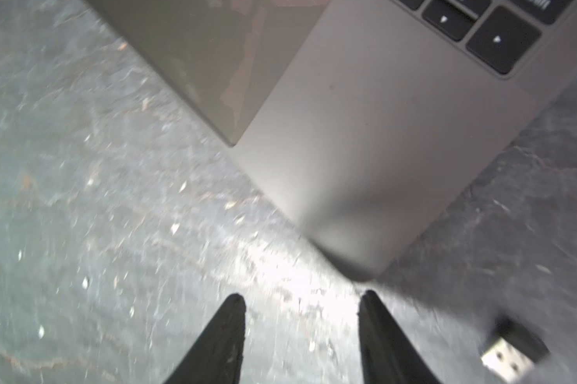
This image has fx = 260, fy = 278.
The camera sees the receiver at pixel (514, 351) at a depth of 102 mm.
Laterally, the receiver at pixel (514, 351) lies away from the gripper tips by 83 mm right.
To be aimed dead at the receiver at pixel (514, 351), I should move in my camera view down.
